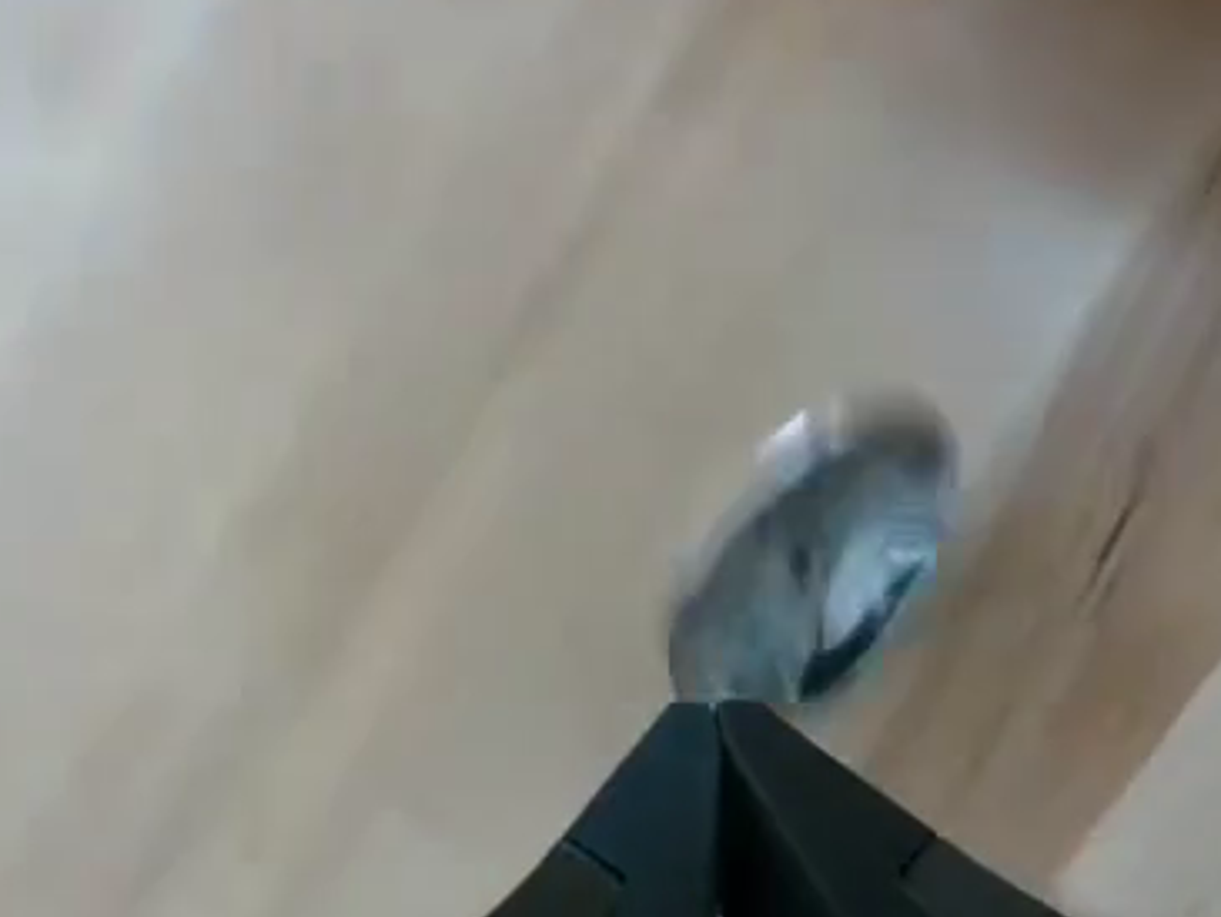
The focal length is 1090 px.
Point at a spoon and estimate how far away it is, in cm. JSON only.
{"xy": [817, 563], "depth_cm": 15.9}
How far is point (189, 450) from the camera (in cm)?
16.8
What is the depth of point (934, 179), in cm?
15.4
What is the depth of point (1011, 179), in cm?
15.3
